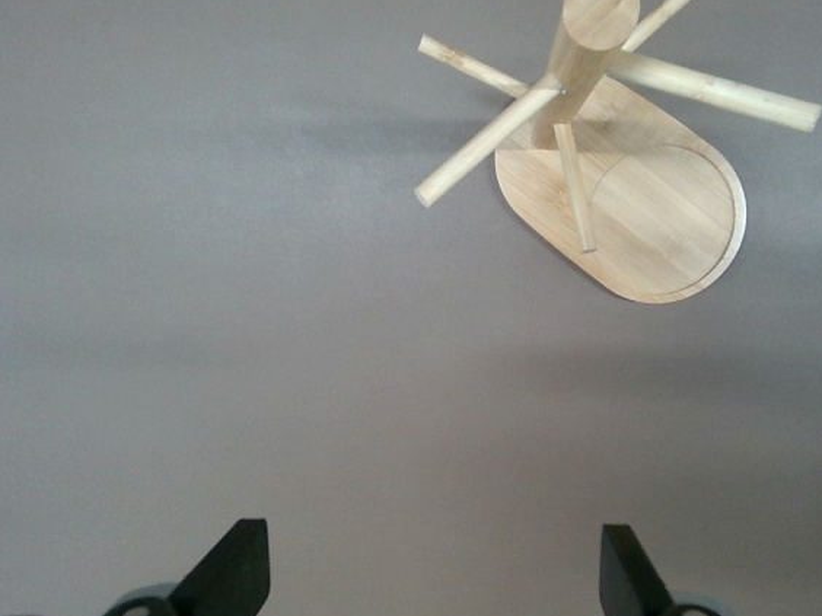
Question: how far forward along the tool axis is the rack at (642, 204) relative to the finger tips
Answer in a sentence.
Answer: Moving straight along its axis, the tool tip reaches the level of the rack at (642, 204) after 12.2 inches.

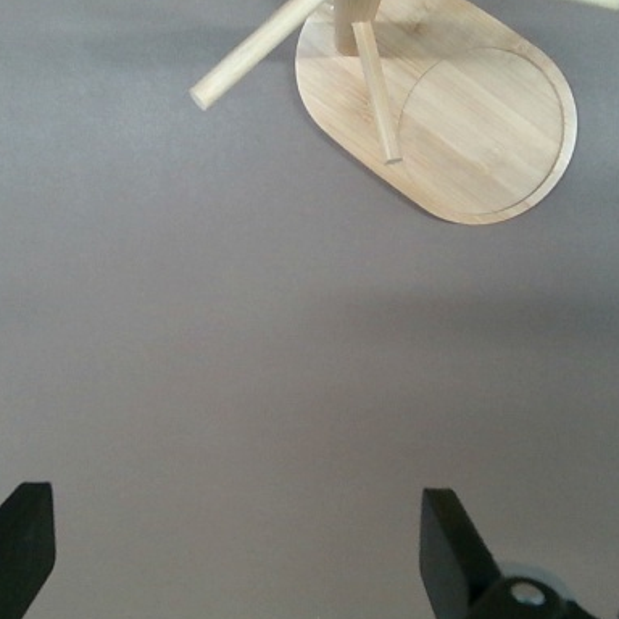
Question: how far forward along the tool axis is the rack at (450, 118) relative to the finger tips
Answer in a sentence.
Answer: Moving straight along its axis, the tool tip reaches the level of the rack at (450, 118) after 12.2 inches.

